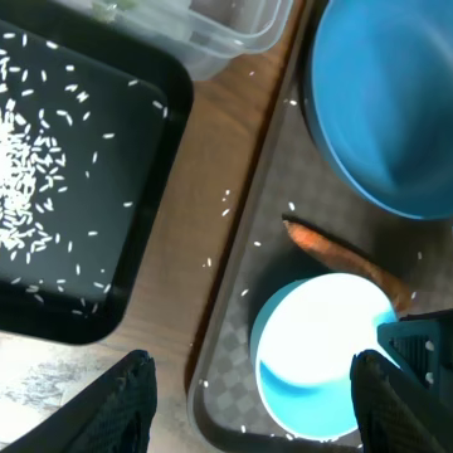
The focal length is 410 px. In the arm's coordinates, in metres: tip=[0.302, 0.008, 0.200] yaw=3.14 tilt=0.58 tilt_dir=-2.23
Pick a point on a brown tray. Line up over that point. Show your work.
Brown tray: at (408, 246)
Where the gripper would land: (140, 272)
Offset right in the picture ≈ 0.234 m
Offset up in the picture ≈ 0.016 m
Picture right, in the arm's axes = (cos(yaw), sin(yaw)) = (cos(3.14), sin(3.14)) = (-1.000, 0.002)
Picture up, in the arm's axes = (-sin(yaw), cos(yaw)) = (-0.002, -1.000)
Move = offset right * picture right + offset up * picture up = 0.234 * (-1.000, 0.002) + 0.016 * (-0.002, -1.000) = (-0.234, -0.016) m
Goal = tip + move = (0.302, 0.008) + (-0.234, -0.016) = (0.068, -0.008) m
Length of the move = sqrt((-0.234)^2 + (-0.016)^2) = 0.235 m
Lined up to begin with (within 0.02 m)? 0.235 >= 0.02, so no
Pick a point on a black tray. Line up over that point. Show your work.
Black tray: at (115, 61)
Where the gripper would land: (140, 272)
Offset right in the picture ≈ -0.018 m
Offset up in the picture ≈ 0.142 m
Picture right, in the arm's axes = (cos(yaw), sin(yaw)) = (cos(3.14), sin(3.14)) = (-1.000, 0.002)
Picture up, in the arm's axes = (-sin(yaw), cos(yaw)) = (-0.002, -1.000)
Move = offset right * picture right + offset up * picture up = -0.018 * (-1.000, 0.002) + 0.142 * (-0.002, -1.000) = (0.018, -0.142) m
Goal = tip + move = (0.302, 0.008) + (0.018, -0.142) = (0.320, -0.134) m
Length of the move = sqrt(0.018^2 + (-0.142)^2) = 0.143 m
Lined up to begin with (within 0.02 m)? 0.143 >= 0.02, so no
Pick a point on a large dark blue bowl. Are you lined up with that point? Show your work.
Large dark blue bowl: at (412, 87)
Where the gripper would land: (140, 272)
Offset right in the picture ≈ 0.234 m
Offset up in the picture ≈ 0.157 m
Picture right, in the arm's axes = (cos(yaw), sin(yaw)) = (cos(3.14), sin(3.14)) = (-1.000, 0.002)
Picture up, in the arm's axes = (-sin(yaw), cos(yaw)) = (-0.002, -1.000)
Move = offset right * picture right + offset up * picture up = 0.234 * (-1.000, 0.002) + 0.157 * (-0.002, -1.000) = (-0.234, -0.157) m
Goal = tip + move = (0.302, 0.008) + (-0.234, -0.157) = (0.068, -0.149) m
Length of the move = sqrt((-0.234)^2 + (-0.157)^2) = 0.282 m
Lined up (within 0.02 m)? 0.282 >= 0.02, so no
